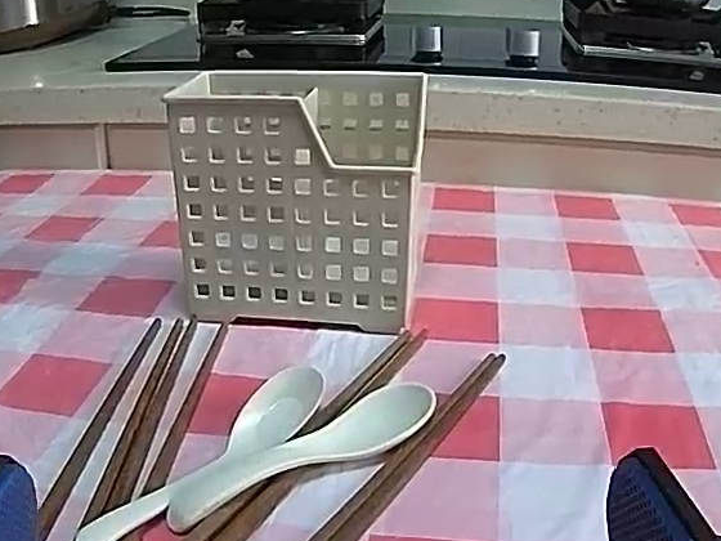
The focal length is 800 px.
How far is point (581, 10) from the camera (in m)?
0.887
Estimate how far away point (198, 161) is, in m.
0.468
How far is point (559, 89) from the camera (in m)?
0.726
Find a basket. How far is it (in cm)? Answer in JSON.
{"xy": [300, 180], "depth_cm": 46.5}
